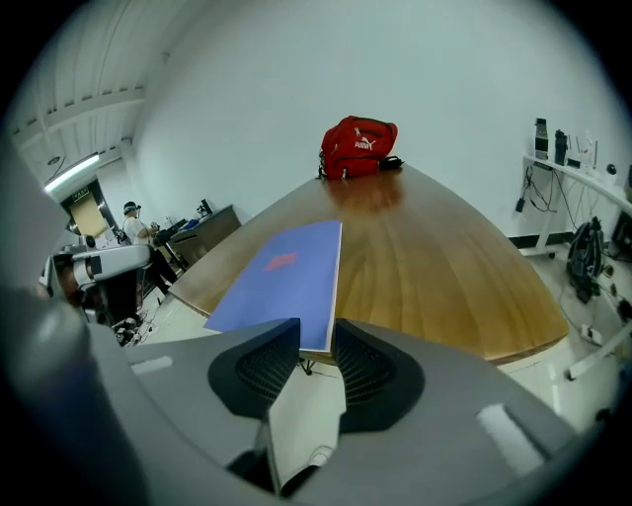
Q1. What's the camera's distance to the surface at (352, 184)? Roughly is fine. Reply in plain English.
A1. About 51 cm.

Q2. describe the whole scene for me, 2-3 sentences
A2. A fisheye view over a wooden table in a white-walled room, with a blue-purple booklet near the gripper and a red Puma bag at the far end. A person is at a desk in the left background. On the right there's a white table with small items on it and cables and dark gear around it.

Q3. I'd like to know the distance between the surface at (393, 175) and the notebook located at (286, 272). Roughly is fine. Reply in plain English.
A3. Somewhere around 53 cm.

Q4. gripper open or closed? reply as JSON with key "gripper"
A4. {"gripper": "open"}

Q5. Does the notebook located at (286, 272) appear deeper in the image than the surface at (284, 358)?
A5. yes

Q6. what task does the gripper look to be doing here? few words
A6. Probably picking up or placing a booklet

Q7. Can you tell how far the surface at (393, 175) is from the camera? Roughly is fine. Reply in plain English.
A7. Roughly 48 cm.

